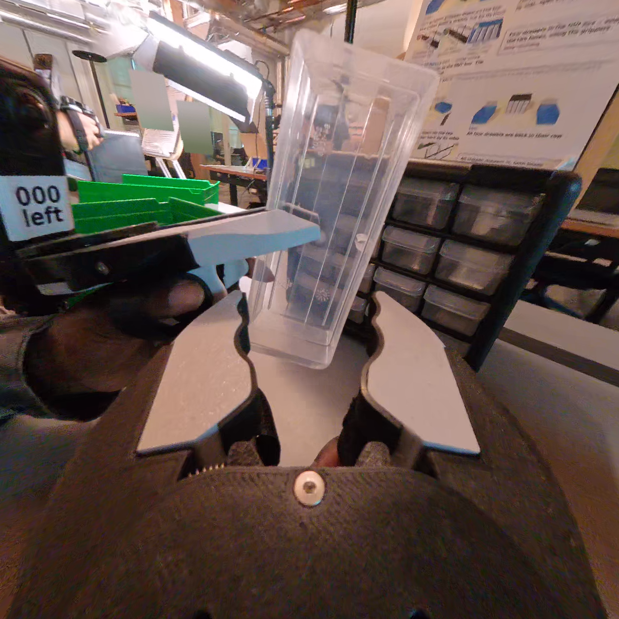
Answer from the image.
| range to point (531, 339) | 15 inches |
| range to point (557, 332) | 16 inches |
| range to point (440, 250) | 10 inches |
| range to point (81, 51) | 152 inches |
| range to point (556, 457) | 9 inches |
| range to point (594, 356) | 15 inches |
